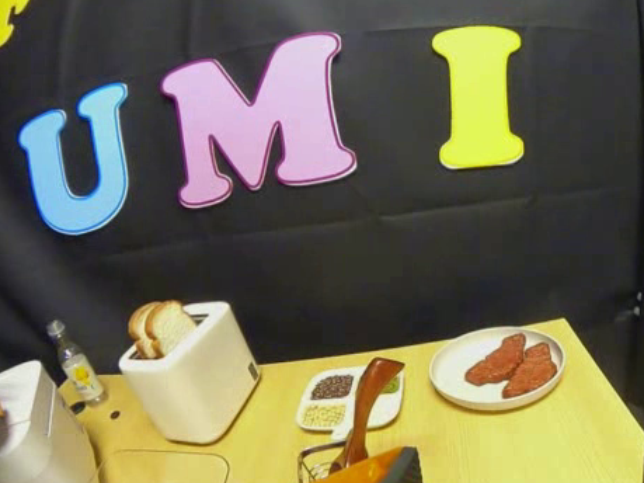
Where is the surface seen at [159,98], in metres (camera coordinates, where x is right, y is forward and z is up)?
(-0.360, 0.832, 0.306)

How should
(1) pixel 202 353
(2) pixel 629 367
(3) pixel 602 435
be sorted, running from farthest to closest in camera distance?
(2) pixel 629 367, (1) pixel 202 353, (3) pixel 602 435

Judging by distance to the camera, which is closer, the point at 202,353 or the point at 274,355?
the point at 202,353

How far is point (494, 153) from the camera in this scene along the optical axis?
78.9 centimetres

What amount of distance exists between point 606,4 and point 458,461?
0.976 metres

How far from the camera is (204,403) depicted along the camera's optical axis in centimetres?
61.4

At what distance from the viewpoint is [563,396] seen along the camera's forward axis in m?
0.490

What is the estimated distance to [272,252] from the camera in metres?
0.883

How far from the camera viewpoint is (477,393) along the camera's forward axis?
55.2cm

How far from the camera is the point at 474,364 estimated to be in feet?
2.075

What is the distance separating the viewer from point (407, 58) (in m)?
0.764

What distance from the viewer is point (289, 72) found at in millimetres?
794

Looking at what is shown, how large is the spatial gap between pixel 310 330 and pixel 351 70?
56.9 centimetres

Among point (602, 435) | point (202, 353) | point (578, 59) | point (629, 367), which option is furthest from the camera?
point (629, 367)

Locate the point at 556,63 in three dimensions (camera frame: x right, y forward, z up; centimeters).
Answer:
(41.9, 73.0, 40.5)

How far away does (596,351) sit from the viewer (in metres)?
0.877

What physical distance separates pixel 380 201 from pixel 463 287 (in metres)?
0.256

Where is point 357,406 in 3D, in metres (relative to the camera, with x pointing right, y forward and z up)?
(0.022, 0.399, -0.172)

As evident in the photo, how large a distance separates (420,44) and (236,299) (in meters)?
0.655

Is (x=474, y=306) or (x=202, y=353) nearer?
(x=202, y=353)

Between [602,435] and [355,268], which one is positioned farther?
[355,268]

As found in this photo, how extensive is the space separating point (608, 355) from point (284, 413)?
770 mm

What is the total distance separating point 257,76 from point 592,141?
0.678 m
